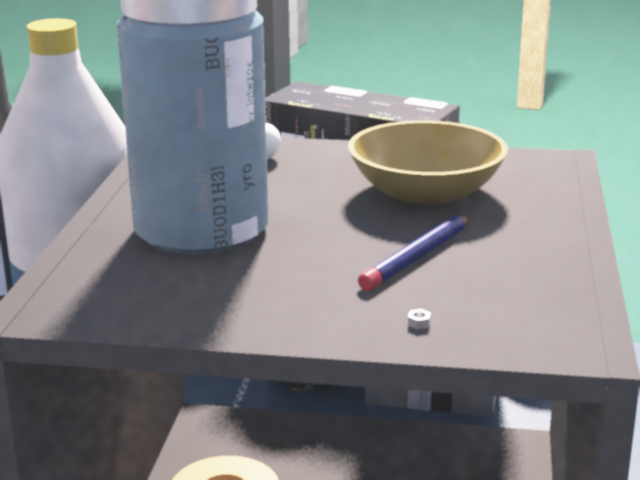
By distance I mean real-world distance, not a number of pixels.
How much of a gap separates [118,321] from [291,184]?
0.190 meters

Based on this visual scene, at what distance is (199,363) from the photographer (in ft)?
1.710

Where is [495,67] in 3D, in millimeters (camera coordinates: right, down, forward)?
(606, -595, 3998)

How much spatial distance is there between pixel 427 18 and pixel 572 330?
423.6cm

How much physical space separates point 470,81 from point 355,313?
11.090 feet

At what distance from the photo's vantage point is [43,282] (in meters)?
0.582

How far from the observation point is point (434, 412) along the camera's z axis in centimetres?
88.9

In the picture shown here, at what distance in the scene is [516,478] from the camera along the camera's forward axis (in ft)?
2.590

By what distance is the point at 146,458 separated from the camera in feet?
2.577

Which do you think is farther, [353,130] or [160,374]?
[353,130]

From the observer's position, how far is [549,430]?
0.841 m

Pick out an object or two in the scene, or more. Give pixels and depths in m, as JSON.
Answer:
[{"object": "bowl", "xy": [427, 156], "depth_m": 0.714}, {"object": "nut", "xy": [419, 319], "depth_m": 0.532}]

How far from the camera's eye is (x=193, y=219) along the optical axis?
595 mm

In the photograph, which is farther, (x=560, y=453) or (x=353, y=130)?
(x=353, y=130)

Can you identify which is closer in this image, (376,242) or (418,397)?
(376,242)

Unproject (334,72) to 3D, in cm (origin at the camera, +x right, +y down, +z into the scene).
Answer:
(5.0, -57.2, 395.7)

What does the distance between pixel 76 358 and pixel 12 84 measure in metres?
3.496

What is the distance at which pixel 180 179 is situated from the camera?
23.10 inches
